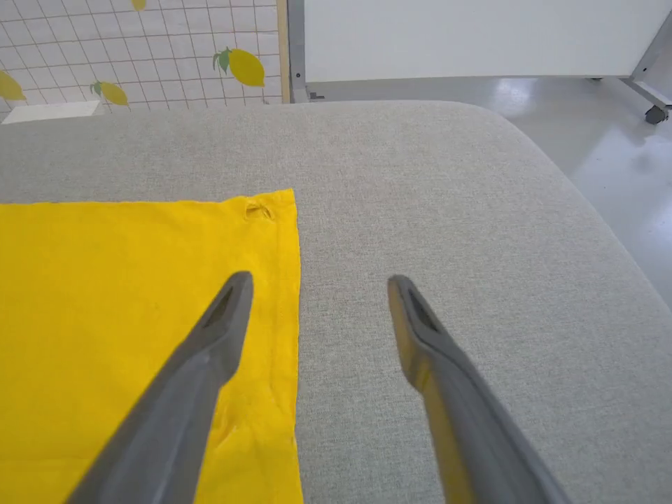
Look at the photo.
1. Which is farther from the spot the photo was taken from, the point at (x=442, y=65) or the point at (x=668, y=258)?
the point at (x=442, y=65)
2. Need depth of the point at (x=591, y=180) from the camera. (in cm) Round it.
approx. 97 cm
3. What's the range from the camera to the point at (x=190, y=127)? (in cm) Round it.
approx. 37 cm
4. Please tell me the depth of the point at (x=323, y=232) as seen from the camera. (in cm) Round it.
approx. 28 cm
